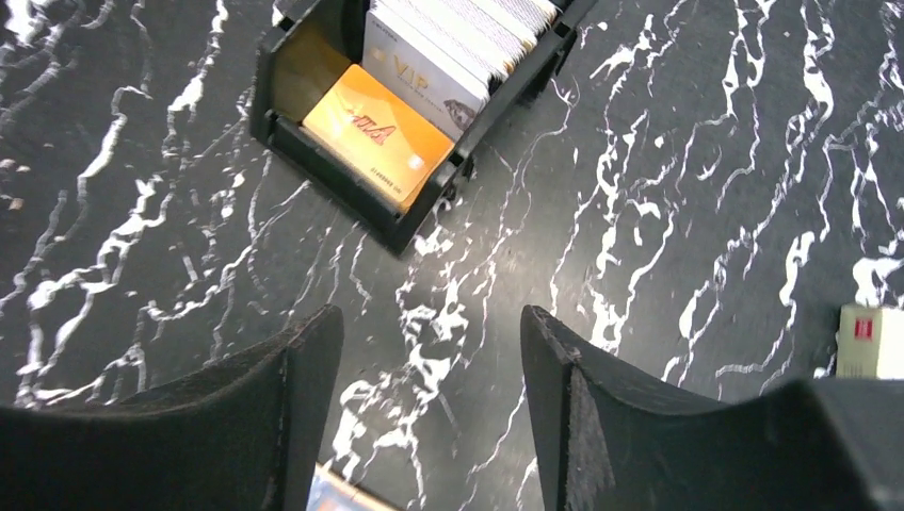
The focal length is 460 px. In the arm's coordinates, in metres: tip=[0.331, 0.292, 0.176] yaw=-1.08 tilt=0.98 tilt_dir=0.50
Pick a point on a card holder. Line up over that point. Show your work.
Card holder: at (309, 48)
Going straight down, the gripper lands at: (440, 312)
Gap right in the picture ≈ -0.071 m
Gap up in the picture ≈ 0.148 m
Picture right, in the arm's axes = (cos(yaw), sin(yaw)) = (cos(-1.08), sin(-1.08)) = (0.471, -0.882)
Picture up, in the arm's axes = (-sin(yaw), cos(yaw)) = (0.882, 0.471)
Move = gap right × picture right + gap up × picture up = -0.071 × (0.471, -0.882) + 0.148 × (0.882, 0.471) = (0.097, 0.132) m
New position = tip + move = (0.331, 0.292) + (0.097, 0.132) = (0.428, 0.424) m
Length of the move = √(0.097² + 0.132²) = 0.164 m
Lined up to begin with (within 0.02 m)? 0.164 ≥ 0.02, so no
